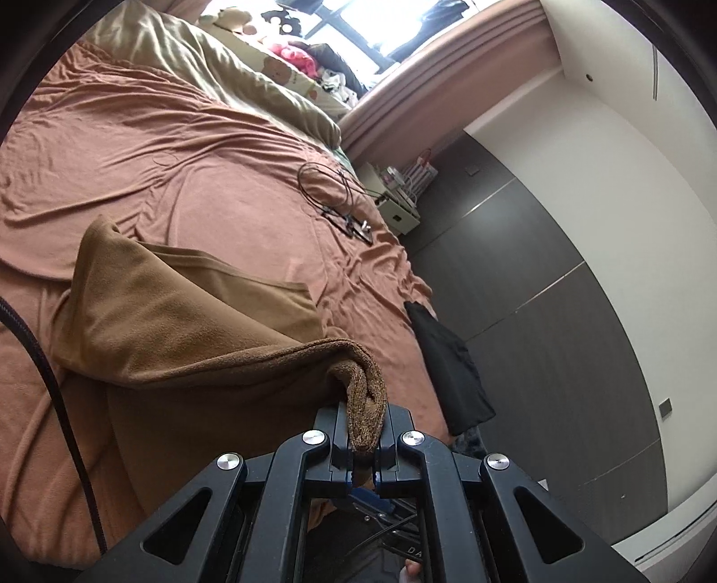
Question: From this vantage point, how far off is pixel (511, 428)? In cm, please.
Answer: ~127.4cm

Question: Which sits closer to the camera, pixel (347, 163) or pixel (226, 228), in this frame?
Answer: pixel (226, 228)

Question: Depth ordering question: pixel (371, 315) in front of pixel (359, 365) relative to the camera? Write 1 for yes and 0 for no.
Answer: 0

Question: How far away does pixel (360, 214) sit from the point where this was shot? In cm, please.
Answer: ~82.9cm

